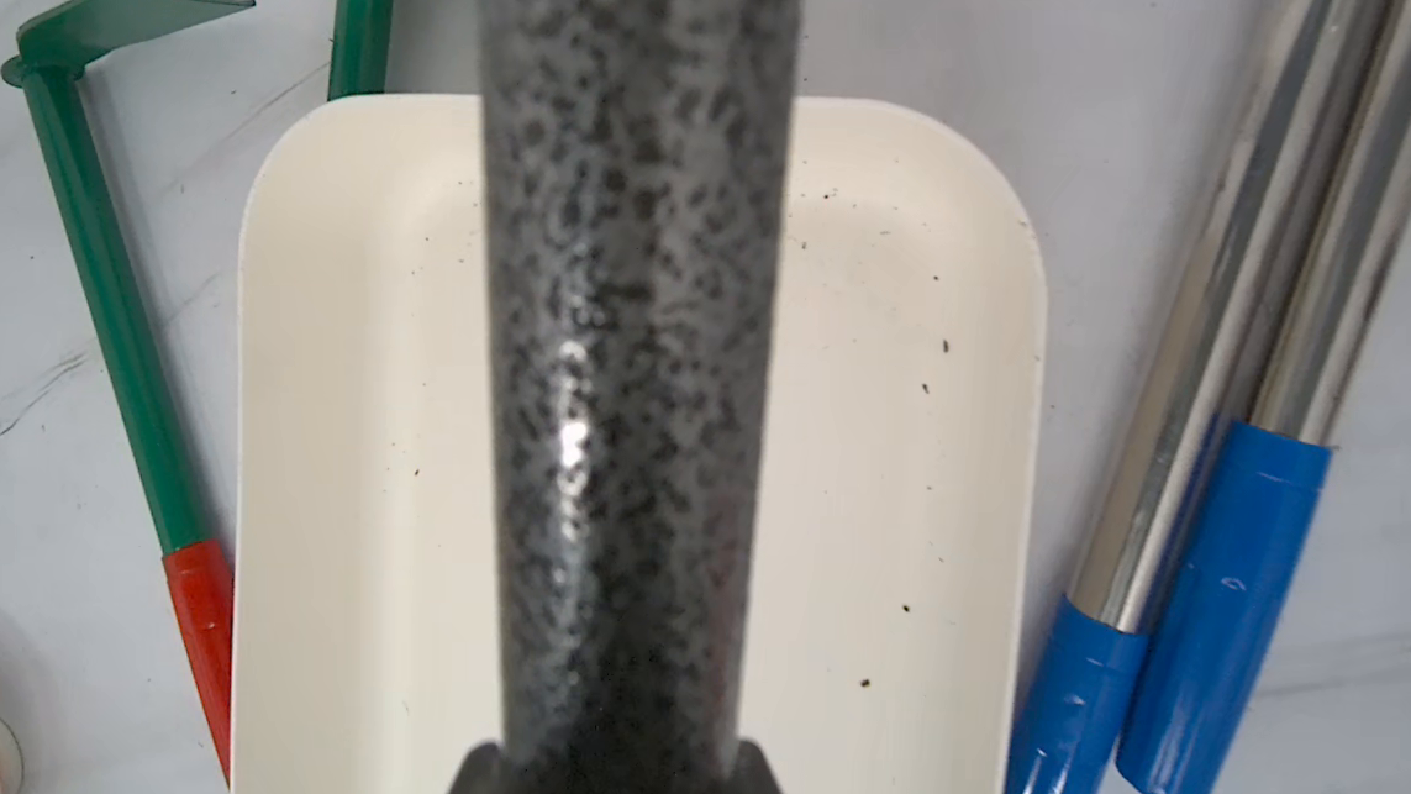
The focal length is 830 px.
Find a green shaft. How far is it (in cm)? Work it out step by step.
Location: (77, 179)
Opposite edges: (44, 65), (192, 543)
Apparent size = √((192 - 44)² + (543 - 65)²) = 500 px
Actual size ≈ 22.4 cm
Depth = focal length × actual size / apparent size = 830 × 22.4 / 500 = 37.2 cm
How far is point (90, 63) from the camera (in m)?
0.415
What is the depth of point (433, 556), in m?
0.348
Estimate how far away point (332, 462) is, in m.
0.326
